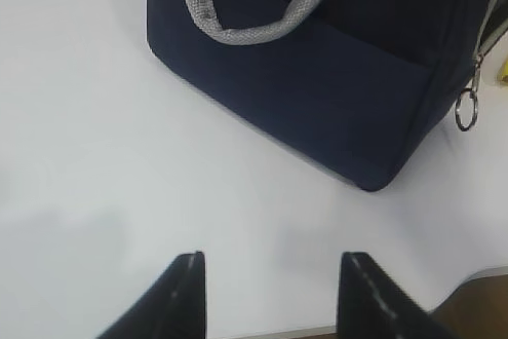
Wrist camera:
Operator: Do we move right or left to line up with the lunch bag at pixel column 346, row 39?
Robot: Right.
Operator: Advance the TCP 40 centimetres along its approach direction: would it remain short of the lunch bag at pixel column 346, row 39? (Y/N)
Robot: N.
